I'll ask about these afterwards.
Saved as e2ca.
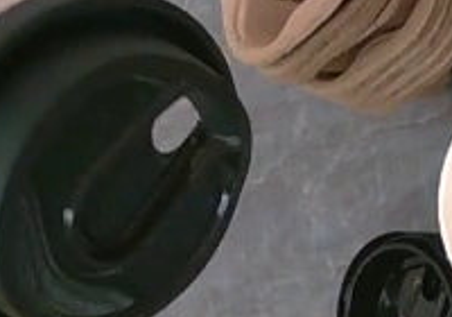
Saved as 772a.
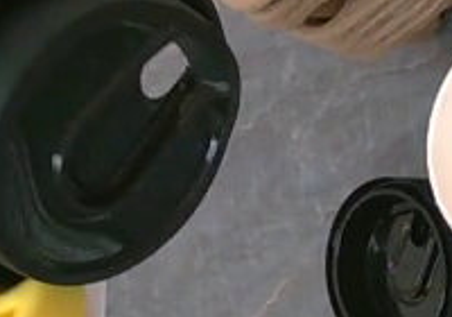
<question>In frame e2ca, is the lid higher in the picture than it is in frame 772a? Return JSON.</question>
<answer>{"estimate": "no"}</answer>
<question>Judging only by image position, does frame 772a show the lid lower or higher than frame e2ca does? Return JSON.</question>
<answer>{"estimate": "higher"}</answer>
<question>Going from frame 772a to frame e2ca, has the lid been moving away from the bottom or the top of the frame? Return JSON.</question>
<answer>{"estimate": "the top"}</answer>
